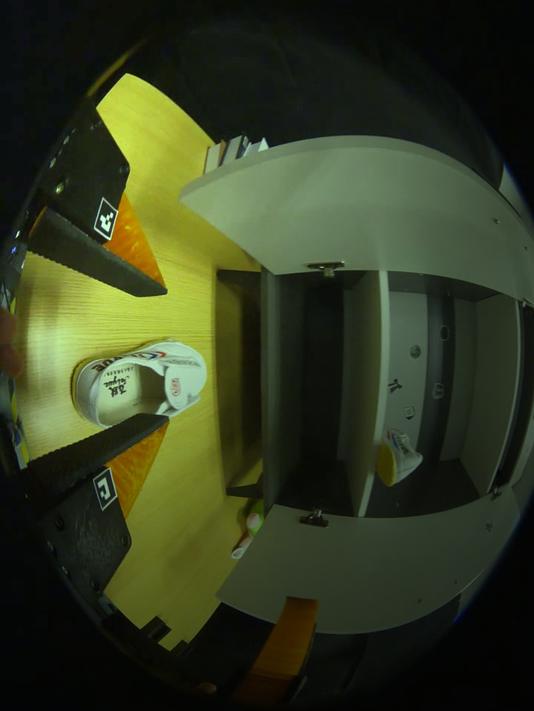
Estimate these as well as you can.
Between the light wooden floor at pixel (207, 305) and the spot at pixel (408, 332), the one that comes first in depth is the light wooden floor at pixel (207, 305).
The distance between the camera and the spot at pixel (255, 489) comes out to 17.4 in.
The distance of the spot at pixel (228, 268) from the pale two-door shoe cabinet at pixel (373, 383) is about 15.4 in.
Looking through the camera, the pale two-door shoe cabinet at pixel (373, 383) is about 14.3 in away.
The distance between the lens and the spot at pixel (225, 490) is 18.1 in.
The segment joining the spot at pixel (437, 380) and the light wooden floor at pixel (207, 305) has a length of 27.1 in.
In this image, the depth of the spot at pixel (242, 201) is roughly 6.8 in.
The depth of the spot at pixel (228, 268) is 18.7 in.
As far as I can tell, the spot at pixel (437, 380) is 19.4 in from the camera.
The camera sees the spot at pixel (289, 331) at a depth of 19.3 in.
